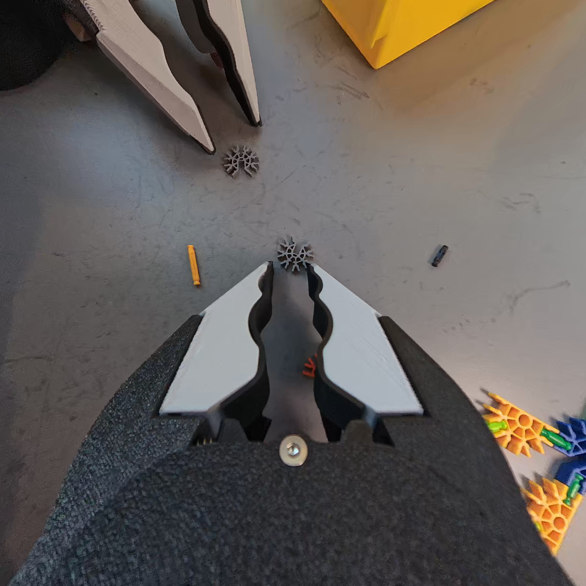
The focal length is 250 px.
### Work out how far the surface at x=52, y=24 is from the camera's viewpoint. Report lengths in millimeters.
Depth: 167 mm.

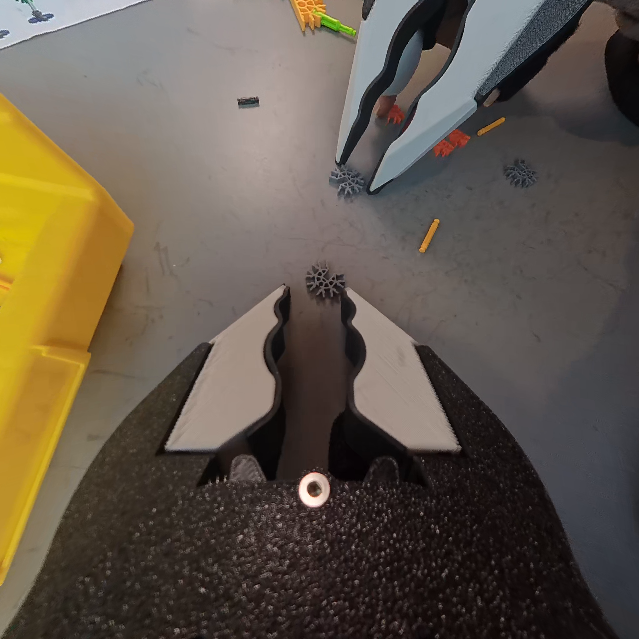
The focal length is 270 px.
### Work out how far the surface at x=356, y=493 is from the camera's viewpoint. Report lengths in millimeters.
Depth: 52 mm.

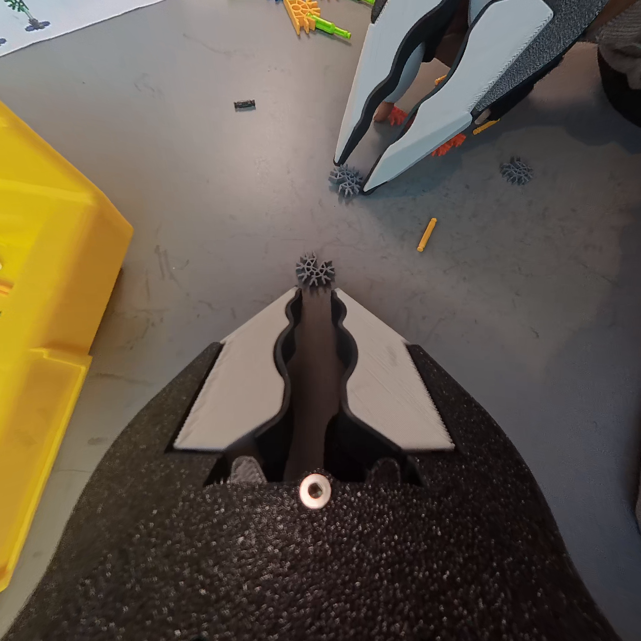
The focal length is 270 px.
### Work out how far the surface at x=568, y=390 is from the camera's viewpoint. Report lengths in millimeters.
Depth: 155 mm.

